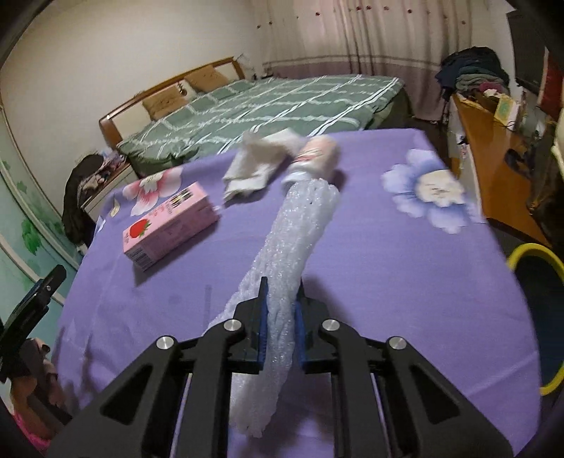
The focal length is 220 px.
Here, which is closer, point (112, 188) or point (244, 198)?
point (244, 198)

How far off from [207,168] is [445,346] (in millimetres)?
376

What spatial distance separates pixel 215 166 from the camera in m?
0.325

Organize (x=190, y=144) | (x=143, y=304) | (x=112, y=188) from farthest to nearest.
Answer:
(x=112, y=188) > (x=190, y=144) > (x=143, y=304)

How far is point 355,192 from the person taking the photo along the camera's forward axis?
0.782 ft

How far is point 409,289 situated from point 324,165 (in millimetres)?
153

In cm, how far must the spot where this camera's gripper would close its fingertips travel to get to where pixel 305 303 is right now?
3.8

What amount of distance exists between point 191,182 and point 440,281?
362 millimetres

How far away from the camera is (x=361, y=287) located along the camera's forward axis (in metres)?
0.163

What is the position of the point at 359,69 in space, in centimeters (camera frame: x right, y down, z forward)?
(101.6, -204.2, 204.7)

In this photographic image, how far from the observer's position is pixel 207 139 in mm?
1018

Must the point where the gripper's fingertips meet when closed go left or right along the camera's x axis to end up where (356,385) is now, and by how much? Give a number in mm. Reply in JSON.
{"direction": "right", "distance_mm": 20}

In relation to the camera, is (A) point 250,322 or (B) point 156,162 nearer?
(A) point 250,322

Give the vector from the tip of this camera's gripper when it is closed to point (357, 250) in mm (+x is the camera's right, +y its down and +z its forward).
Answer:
(69, -18, 59)

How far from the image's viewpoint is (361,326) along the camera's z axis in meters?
0.141

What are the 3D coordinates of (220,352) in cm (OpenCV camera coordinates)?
(-1.9, 4.0, 6.1)

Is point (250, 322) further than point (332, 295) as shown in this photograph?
No

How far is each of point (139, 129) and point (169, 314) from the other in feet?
7.626

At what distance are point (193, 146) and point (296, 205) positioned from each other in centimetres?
107.5

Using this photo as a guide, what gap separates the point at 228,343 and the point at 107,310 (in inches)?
9.80

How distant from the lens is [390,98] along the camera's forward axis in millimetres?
1076

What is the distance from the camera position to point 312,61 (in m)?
2.296

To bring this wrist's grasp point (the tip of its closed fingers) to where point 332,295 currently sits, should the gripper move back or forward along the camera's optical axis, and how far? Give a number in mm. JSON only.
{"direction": "forward", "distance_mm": 36}

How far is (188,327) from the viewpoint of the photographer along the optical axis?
0.553 ft

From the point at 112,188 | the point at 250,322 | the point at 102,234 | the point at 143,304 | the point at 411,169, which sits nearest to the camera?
the point at 250,322

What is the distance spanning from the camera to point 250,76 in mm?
2608

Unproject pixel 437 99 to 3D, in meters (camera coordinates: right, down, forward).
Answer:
(1.839, -1.521, 1.662)
